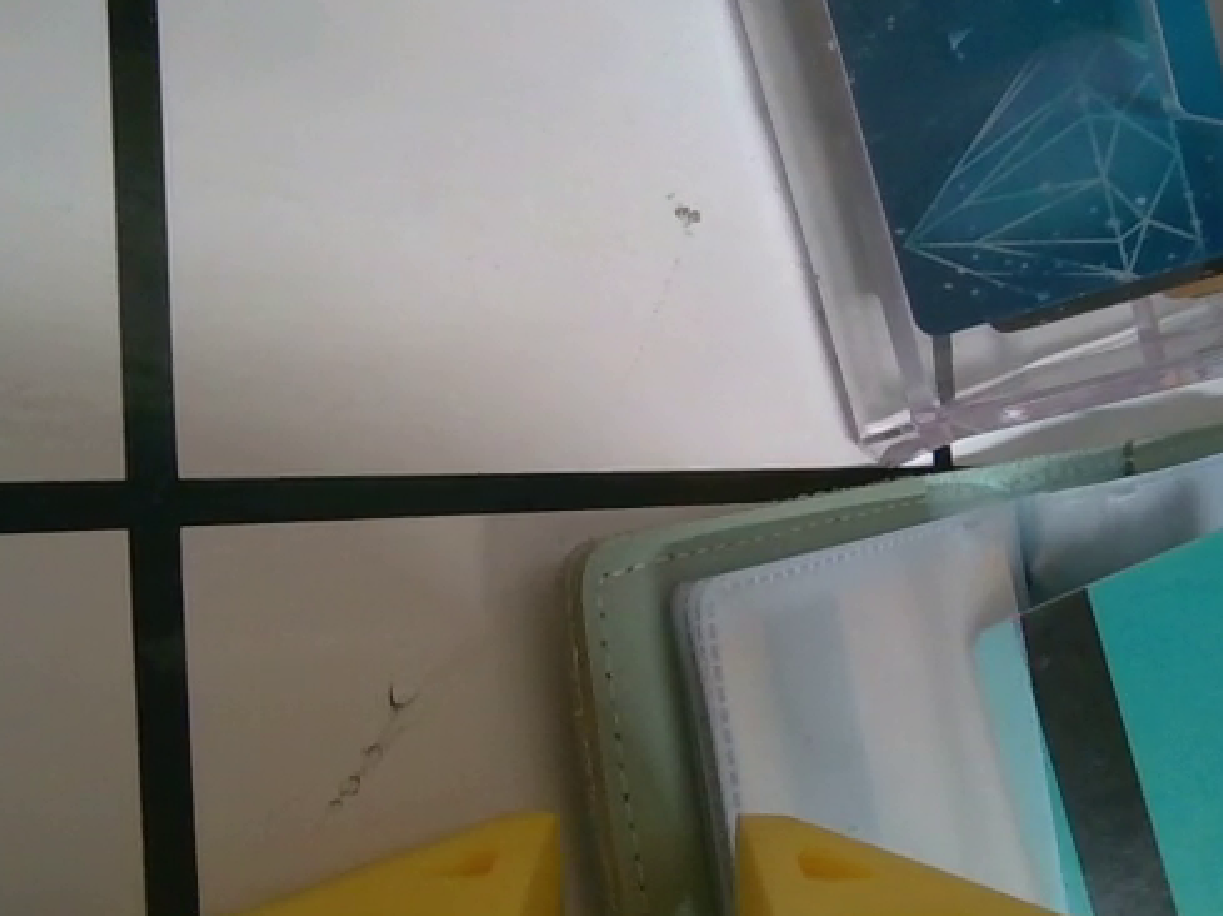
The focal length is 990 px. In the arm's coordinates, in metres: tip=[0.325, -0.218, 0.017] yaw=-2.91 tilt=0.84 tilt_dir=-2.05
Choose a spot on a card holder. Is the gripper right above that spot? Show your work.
Card holder: at (616, 719)
Going straight down, the gripper lands at: (618, 849)
Gap right in the image ~ 0.000 m
Gap up in the image ~ 0.013 m
Image right, in the arm's axes = (cos(yaw), sin(yaw)) = (cos(-2.91), sin(-2.91)) = (-0.973, -0.230)
Image up, in the arm's axes = (-sin(yaw), cos(yaw)) = (0.230, -0.973)
Move = gap right * image right + gap up * image up = 0.000 * (-0.973, -0.230) + 0.013 * (0.230, -0.973) = (0.003, -0.013) m
Target = tip + move = (0.325, -0.218) + (0.003, -0.013) = (0.328, -0.231) m
Length of the move = sqrt(0.003**2 + (-0.013)**2) = 0.013 m
Lined up (within 0.02 m)? 0.013 < 0.02, so yes
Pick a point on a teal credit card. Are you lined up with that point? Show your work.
Teal credit card: at (1204, 757)
Going straight down, the gripper lands at: (618, 849)
Gap right in the image ~ 0.080 m
Gap up in the image ~ 0.005 m
Image right, in the arm's axes = (cos(yaw), sin(yaw)) = (cos(-2.91), sin(-2.91)) = (-0.973, -0.230)
Image up, in the arm's axes = (-sin(yaw), cos(yaw)) = (0.230, -0.973)
Move = gap right * image right + gap up * image up = 0.080 * (-0.973, -0.230) + 0.005 * (0.230, -0.973) = (-0.077, -0.023) m
Target = tip + move = (0.325, -0.218) + (-0.077, -0.023) = (0.248, -0.241) m
Length of the move = sqrt((-0.077)**2 + (-0.023)**2) = 0.080 m
Lined up (within 0.02 m)? 0.080 >= 0.02, so no
